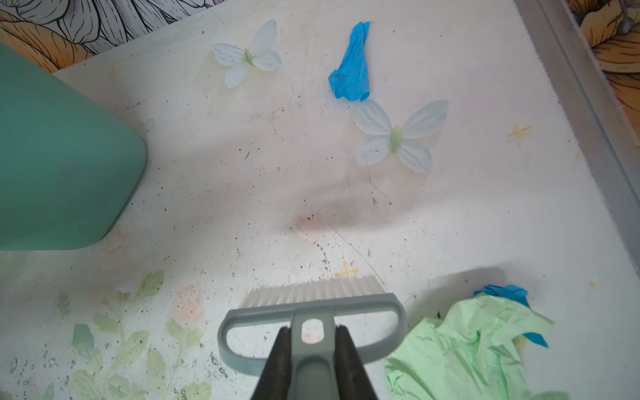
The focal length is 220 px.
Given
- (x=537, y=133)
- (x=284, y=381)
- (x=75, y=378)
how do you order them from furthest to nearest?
(x=75, y=378), (x=537, y=133), (x=284, y=381)

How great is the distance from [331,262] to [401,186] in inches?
4.40

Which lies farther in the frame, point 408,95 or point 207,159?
point 207,159

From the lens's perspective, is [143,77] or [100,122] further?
[143,77]

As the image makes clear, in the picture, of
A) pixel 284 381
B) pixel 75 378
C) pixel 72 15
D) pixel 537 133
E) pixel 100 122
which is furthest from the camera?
pixel 72 15

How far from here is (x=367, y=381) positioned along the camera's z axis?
6.1cm

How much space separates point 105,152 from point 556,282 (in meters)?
0.498

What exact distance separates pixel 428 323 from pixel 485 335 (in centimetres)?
4.3

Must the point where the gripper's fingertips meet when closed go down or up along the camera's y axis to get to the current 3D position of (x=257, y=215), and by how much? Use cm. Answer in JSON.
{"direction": "up", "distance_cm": 4.6}

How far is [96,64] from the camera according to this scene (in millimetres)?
392

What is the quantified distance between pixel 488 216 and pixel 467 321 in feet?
0.333

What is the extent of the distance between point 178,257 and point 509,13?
0.485 meters

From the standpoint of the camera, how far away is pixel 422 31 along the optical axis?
10.98 inches

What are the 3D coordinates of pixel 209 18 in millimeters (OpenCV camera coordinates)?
(-165, -288, 357)

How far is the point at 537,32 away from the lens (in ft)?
0.836

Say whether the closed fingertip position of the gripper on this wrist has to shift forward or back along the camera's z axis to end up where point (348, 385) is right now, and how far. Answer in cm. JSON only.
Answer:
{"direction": "back", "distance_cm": 3.5}

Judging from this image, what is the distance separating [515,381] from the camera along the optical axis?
0.645ft

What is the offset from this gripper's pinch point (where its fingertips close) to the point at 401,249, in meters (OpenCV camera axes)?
(0.094, -0.012, 0.145)

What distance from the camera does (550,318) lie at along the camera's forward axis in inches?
8.06

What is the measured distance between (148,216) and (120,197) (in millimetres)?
43

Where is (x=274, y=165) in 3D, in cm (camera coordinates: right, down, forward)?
(-5.1, -5.5, 28.7)

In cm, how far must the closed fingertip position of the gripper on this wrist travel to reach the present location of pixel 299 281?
16.3

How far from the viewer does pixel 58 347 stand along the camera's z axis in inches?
12.00

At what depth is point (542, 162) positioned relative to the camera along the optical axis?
0.744 ft

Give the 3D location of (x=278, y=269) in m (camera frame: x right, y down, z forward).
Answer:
(-0.040, 0.063, 0.262)

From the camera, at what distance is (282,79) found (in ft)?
1.011

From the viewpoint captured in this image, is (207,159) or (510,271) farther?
(207,159)
